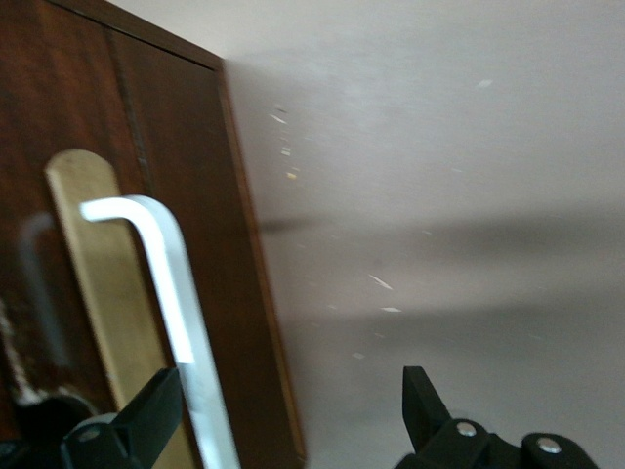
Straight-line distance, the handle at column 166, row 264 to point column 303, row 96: 17.4 cm.
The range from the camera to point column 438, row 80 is 24.4 cm.
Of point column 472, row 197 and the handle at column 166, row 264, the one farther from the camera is point column 472, row 197.
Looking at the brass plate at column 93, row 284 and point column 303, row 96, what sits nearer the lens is the brass plate at column 93, row 284.
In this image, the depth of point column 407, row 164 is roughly 26.1 cm.
